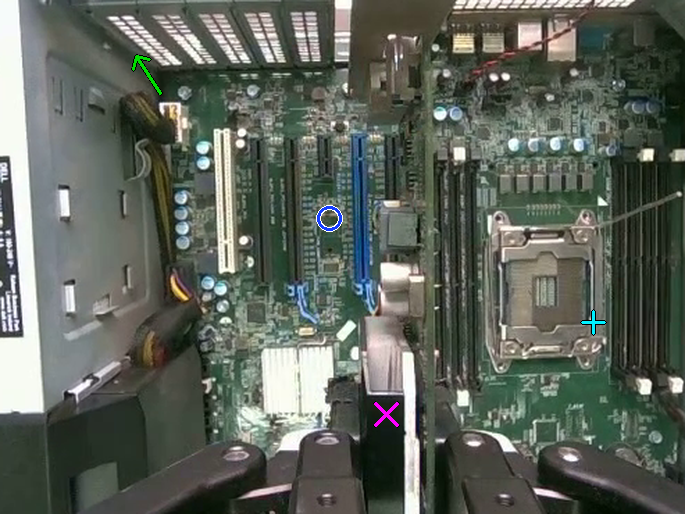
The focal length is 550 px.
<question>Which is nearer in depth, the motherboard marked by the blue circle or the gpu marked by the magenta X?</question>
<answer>Should be the gpu.</answer>
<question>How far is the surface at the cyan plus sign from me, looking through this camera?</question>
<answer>34.5 cm or so.</answer>
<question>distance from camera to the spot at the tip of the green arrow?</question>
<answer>29.5 cm.</answer>
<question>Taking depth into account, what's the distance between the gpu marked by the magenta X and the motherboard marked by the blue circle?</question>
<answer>It comes to 23.1 cm.</answer>
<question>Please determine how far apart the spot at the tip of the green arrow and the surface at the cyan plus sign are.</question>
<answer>It comes to 31.5 cm.</answer>
